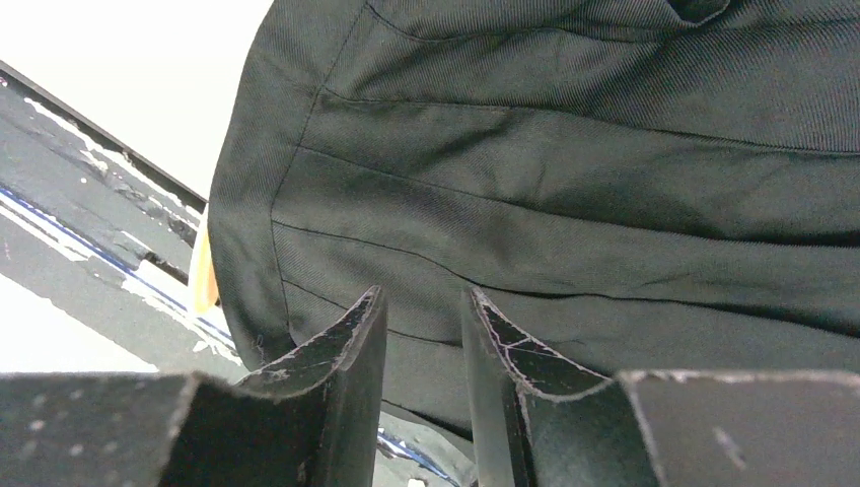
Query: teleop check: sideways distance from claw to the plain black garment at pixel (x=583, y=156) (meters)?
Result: 0.065 m right
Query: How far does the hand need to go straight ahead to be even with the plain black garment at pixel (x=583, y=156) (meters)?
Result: 0.060 m
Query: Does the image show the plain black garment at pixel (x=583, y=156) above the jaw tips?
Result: yes
